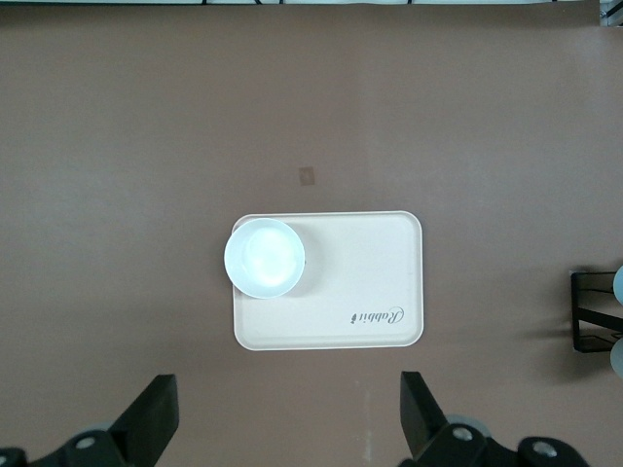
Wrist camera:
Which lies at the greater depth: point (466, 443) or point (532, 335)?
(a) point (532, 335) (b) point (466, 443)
a
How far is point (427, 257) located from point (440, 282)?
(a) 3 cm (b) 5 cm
b
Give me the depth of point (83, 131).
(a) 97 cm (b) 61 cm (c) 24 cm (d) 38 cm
b
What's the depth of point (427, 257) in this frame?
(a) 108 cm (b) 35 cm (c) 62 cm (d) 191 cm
c
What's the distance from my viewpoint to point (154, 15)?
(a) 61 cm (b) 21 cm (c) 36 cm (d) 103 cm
a
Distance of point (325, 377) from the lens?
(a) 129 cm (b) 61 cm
b
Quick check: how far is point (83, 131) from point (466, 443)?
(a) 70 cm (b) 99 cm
a
